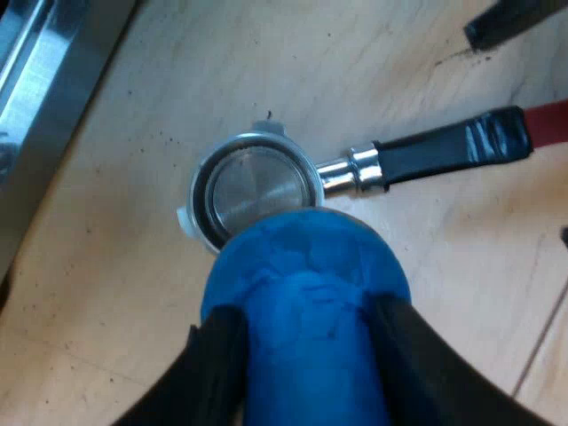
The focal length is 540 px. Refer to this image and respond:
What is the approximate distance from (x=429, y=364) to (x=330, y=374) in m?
0.02

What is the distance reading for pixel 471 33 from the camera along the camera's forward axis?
18.3 centimetres

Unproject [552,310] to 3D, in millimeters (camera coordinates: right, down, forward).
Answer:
(135, 43, 281)

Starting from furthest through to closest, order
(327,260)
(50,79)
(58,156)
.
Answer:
(58,156) > (50,79) > (327,260)

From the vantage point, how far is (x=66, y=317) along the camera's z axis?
10.48 inches

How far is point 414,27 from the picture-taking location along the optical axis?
0.28 metres

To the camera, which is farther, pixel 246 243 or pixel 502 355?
pixel 502 355

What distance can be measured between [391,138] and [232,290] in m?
0.19

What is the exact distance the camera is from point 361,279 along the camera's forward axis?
0.353 ft

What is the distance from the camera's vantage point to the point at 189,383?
3.32 inches

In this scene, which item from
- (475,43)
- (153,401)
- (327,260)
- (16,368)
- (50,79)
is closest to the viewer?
(153,401)

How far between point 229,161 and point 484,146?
0.386 ft

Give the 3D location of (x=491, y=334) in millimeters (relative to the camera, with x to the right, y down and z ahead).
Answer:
(103, 56, 279)

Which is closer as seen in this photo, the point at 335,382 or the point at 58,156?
the point at 335,382

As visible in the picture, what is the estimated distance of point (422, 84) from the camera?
27.6 cm

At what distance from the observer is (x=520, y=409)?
0.07 meters

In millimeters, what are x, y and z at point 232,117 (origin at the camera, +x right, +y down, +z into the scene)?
(-29, -55, 270)

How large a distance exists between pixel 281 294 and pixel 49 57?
167mm

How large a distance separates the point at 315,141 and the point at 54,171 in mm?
129

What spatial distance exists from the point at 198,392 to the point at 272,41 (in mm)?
223

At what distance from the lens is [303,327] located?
94 mm

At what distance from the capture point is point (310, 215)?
11.4 cm

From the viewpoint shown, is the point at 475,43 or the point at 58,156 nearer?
the point at 475,43
